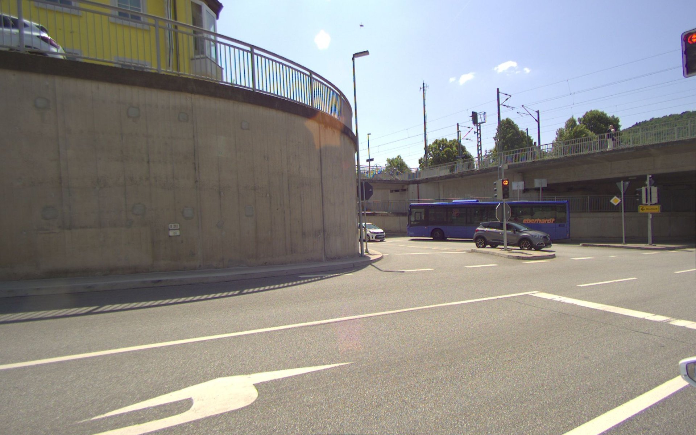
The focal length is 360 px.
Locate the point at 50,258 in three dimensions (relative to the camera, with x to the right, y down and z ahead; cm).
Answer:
(-617, 76, 734)

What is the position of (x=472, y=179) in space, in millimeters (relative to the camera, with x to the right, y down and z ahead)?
(12272, -3894, 35993)

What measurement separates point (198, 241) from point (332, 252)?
5074 millimetres

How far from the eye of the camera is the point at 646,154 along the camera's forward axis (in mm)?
25657

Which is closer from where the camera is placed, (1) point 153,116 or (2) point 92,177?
(2) point 92,177

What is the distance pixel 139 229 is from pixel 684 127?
97.6 ft

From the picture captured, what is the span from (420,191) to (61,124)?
3471 centimetres

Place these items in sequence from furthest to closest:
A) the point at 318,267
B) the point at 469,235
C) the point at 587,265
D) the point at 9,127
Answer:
the point at 469,235 → the point at 587,265 → the point at 318,267 → the point at 9,127

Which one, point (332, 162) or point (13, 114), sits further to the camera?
point (332, 162)

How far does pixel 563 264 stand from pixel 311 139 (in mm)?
9278

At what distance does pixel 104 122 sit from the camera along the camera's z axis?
25.7ft

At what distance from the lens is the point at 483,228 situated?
20874 mm

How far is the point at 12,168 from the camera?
7.03 meters

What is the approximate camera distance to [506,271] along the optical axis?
1005 cm

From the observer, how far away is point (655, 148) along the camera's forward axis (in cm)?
2413

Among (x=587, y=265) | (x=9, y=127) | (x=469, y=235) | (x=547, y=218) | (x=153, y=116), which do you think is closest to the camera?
(x=9, y=127)

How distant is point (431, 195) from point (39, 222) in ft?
103

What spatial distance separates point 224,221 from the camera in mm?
9295

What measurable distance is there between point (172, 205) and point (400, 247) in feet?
43.9

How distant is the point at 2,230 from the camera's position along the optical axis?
6.95 m

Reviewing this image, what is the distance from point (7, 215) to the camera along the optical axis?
6998 mm

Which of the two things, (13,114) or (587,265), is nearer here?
(13,114)

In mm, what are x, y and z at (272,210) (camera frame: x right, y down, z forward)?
(-2277, -257, 10354)
